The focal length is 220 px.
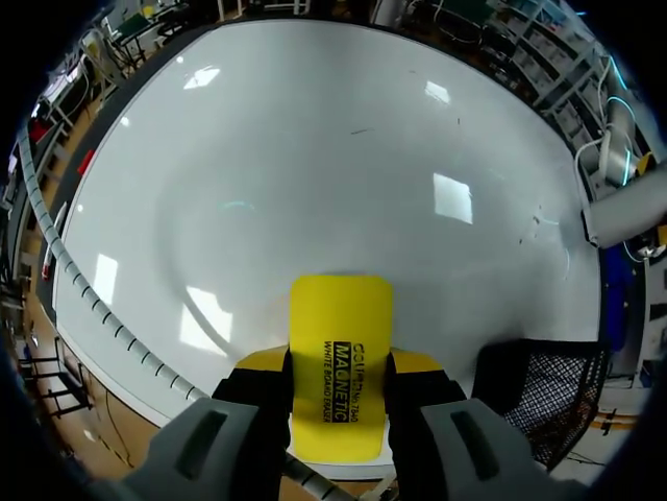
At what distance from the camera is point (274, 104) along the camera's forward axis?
6.20 inches

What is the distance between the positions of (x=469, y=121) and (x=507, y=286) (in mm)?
188

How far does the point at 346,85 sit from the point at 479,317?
245 mm

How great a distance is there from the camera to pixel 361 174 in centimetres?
15.0

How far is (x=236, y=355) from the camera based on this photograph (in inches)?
4.51

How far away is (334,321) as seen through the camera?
0.309 ft

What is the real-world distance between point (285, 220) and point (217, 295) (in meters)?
0.07

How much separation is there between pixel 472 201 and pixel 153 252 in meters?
0.26

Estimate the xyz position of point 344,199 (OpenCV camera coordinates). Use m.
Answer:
(0.004, -0.037, 0.144)

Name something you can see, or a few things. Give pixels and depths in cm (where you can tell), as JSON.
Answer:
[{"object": "eraser", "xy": [340, 344], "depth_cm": 9.2}, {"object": "white board", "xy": [314, 156], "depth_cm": 14.9}, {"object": "mesh basket", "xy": [543, 392]}]

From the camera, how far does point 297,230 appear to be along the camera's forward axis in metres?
0.14

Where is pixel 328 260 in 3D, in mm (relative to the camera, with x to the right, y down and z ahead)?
(-6, 3, 134)

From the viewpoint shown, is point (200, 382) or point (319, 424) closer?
point (319, 424)

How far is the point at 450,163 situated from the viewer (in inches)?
6.55

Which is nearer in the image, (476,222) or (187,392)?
(187,392)

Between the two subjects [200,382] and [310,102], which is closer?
[200,382]

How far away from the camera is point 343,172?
0.15m

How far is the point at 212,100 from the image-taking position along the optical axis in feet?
0.50
